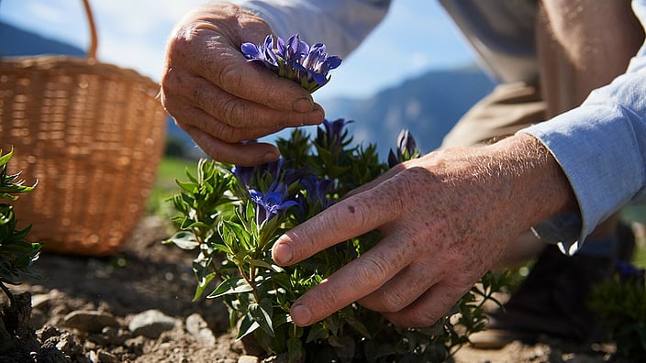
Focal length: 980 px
Q1. The small rock located at x=89, y=321 — how long is it? A rough figure will do.
A1. around 49 millimetres

Q2. For my lab report, what is the width of the dark shoe? A rough figure will do.
A2. around 105 millimetres

Q3. For a 500 millimetres opening, is the green plant located at x=269, y=287 narrow enough? Write 1 for yes and 0 for no.
A3. 1

Q4. Depth estimate for the green plant located at x=269, y=287, please. A rough figure will do.
A4. around 734 millimetres

